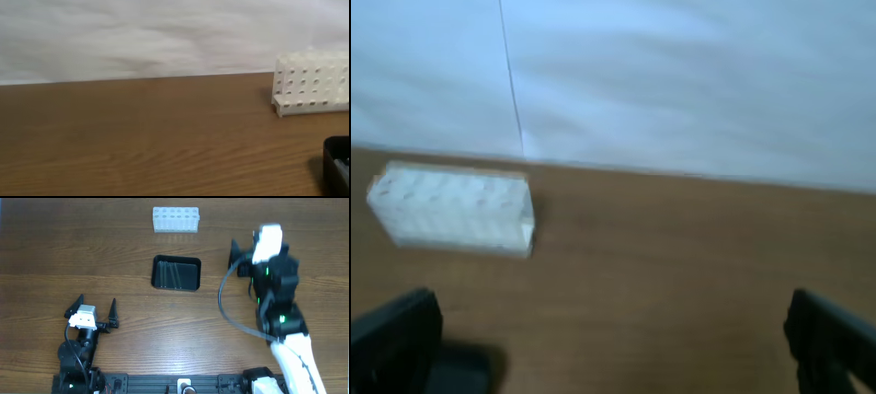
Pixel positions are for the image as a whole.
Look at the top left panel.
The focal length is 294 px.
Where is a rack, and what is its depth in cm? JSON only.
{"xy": [330, 83], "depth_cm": 46.7}
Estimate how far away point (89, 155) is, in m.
0.404
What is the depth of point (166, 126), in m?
0.465
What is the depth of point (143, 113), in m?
0.501
